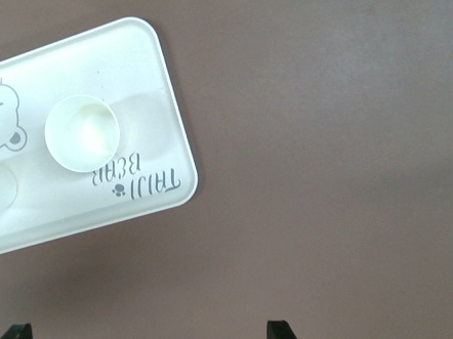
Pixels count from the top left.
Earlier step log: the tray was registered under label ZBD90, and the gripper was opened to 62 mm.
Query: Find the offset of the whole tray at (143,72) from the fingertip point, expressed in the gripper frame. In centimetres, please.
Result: left by 2.4, then up by 15.5, then forward by 31.2
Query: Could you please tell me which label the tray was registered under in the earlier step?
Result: The tray was registered under label ZBD90.
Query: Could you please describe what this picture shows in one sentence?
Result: A white tray with a bear drawing and grey lettering sits on a plain brownish surface, holding a white cup and part of another round white item at the left edge, with two dark gripper tips at the bottom.
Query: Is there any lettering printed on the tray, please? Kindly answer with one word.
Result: Yes
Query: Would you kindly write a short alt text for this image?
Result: A white cup on a printed white tray, seen from above on a brown surface.
